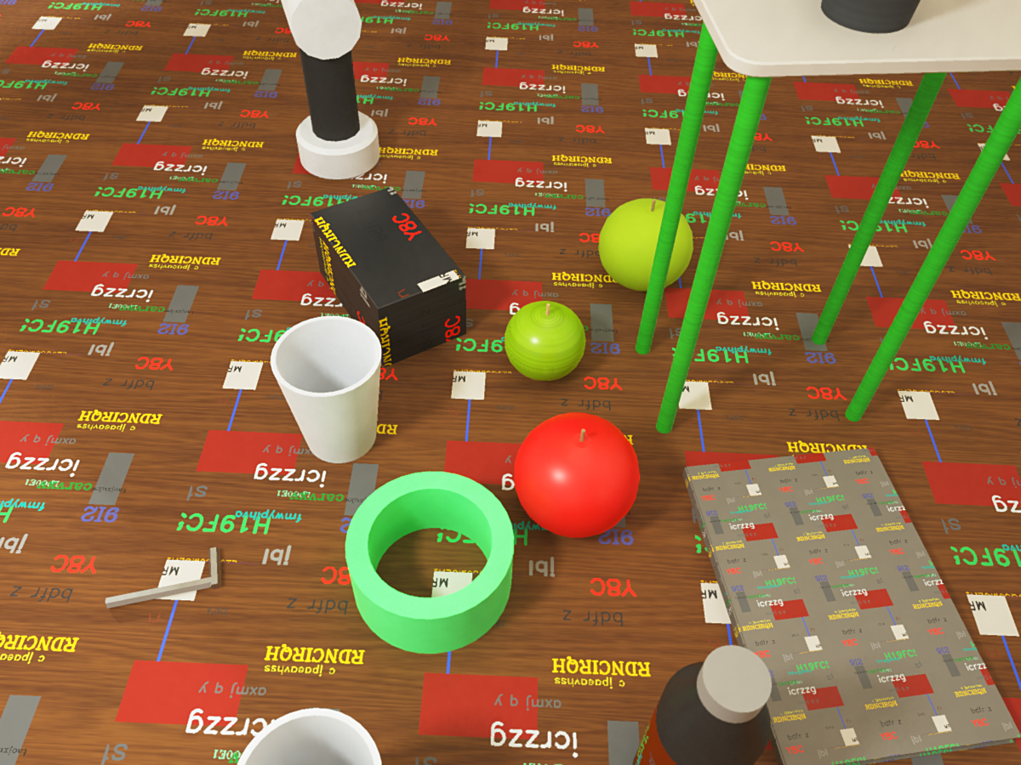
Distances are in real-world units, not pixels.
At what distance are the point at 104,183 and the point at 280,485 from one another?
40.6 centimetres

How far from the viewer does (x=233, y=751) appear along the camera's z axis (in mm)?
492

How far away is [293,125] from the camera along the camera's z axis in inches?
35.25

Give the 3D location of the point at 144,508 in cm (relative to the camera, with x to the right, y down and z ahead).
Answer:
(-25.0, 8.6, 59.3)

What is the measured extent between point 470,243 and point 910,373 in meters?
0.386

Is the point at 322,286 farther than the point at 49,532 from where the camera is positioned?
Yes

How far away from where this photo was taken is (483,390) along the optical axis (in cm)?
67.2

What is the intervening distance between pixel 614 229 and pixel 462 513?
10.98 inches

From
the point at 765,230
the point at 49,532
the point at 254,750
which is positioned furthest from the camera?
the point at 765,230

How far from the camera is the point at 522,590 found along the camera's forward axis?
563 mm

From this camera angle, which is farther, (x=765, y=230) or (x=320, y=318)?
(x=765, y=230)

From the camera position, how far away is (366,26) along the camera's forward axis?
1033mm

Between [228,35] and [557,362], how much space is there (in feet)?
2.118

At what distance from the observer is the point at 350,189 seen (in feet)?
2.718

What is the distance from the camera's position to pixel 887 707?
510 mm

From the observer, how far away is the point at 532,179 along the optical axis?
33.39 inches

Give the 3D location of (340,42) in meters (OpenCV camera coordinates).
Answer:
(-0.144, -0.290, 0.739)

